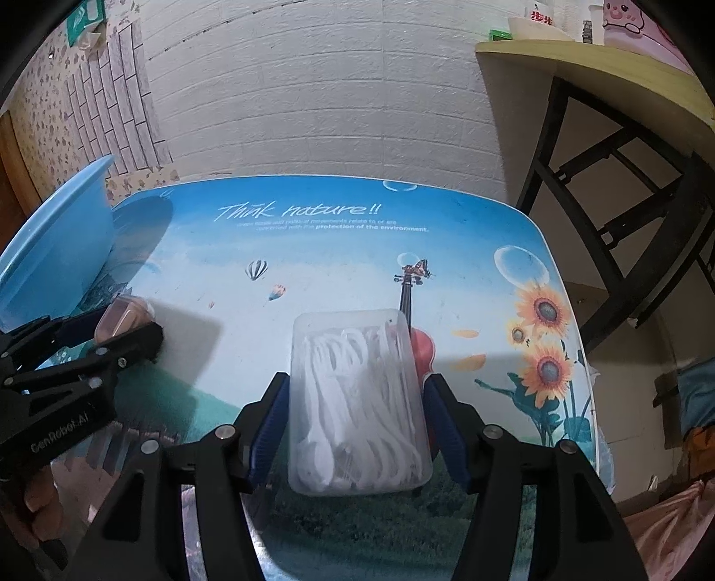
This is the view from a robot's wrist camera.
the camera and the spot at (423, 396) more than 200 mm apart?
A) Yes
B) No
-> B)
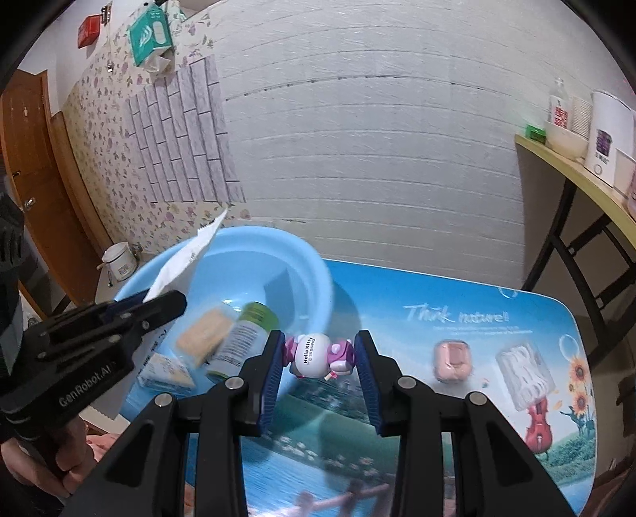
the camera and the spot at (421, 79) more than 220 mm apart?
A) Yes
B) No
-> A)
